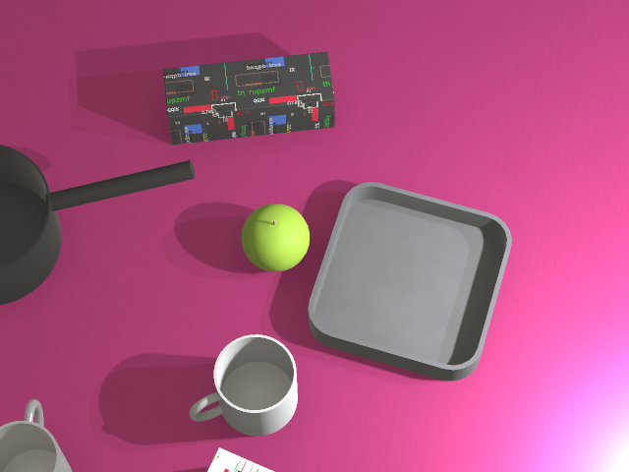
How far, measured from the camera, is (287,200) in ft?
6.020

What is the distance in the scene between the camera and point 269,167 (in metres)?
1.853

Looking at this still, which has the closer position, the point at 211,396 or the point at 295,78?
the point at 211,396

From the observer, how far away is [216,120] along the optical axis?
5.984ft

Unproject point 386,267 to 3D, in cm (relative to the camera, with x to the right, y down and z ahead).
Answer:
(8.6, 3.8, 179.4)

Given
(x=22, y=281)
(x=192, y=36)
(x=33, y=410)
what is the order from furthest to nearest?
1. (x=192, y=36)
2. (x=22, y=281)
3. (x=33, y=410)

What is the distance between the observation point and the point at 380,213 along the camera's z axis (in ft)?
5.981

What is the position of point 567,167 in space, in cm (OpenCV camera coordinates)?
(30.9, -8.4, 185.1)

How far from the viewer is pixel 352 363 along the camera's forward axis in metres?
1.747

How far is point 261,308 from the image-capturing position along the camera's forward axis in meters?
1.776

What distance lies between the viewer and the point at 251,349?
5.598ft

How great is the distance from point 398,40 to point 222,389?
1.685 feet

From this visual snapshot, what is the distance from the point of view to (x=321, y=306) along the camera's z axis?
5.819 feet

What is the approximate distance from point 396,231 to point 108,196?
346 millimetres

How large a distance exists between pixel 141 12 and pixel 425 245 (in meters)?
0.485

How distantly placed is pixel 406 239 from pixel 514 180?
15.6 centimetres

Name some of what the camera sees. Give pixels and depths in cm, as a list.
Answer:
- tray (410, 281): 178.6 cm
- box (250, 97): 181.4 cm

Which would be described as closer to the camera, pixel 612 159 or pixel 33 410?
pixel 33 410
